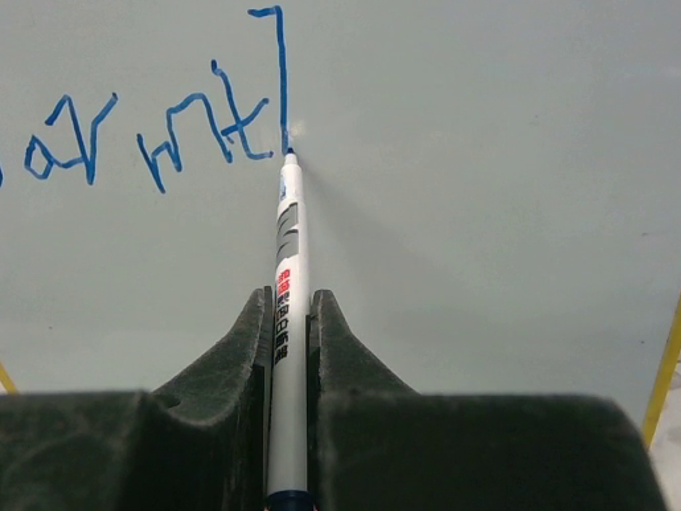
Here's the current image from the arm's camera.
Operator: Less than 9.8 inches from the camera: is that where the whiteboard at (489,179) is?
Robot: yes
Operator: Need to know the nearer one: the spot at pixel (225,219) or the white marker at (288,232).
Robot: the white marker at (288,232)
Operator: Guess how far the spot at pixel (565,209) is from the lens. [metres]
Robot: 0.190 metres
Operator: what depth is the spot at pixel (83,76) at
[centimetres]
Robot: 18.3 centimetres
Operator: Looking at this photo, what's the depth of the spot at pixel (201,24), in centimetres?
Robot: 16.9 centimetres
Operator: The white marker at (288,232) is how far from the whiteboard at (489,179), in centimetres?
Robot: 7.8 centimetres
